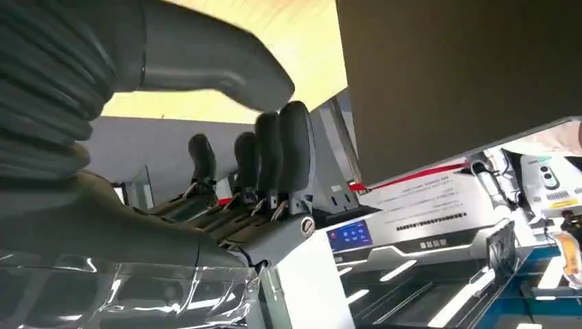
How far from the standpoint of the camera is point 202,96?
505mm

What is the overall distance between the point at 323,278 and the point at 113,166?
2.597 m

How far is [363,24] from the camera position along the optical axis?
0.936 ft

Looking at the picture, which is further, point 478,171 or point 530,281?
point 530,281

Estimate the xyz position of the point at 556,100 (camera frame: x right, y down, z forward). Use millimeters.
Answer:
(143, -36, 159)

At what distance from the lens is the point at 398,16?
25.4 cm

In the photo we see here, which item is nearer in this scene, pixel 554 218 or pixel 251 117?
pixel 251 117

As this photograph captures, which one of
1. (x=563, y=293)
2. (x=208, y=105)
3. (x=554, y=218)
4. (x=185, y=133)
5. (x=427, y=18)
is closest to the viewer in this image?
(x=427, y=18)

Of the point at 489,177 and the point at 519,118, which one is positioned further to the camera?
the point at 489,177

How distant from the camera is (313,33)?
419mm

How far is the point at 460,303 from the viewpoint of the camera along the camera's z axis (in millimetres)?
3591

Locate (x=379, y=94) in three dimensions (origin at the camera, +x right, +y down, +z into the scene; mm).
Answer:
(74, -61, 252)

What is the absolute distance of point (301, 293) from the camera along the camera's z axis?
10.867 feet

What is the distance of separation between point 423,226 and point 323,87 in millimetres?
6474

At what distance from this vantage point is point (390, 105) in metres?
0.240

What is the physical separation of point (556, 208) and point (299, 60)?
71.87 inches

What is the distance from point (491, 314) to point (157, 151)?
3.909 meters

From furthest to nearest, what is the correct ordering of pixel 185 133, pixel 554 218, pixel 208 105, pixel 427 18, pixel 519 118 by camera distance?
pixel 185 133 → pixel 554 218 → pixel 208 105 → pixel 427 18 → pixel 519 118

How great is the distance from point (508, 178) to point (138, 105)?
199.1cm

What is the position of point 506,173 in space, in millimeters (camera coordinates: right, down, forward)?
(1267, 37, 1731)

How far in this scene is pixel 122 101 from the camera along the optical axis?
1.486ft

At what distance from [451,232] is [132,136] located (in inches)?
237.62

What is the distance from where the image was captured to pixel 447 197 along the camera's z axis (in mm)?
6026
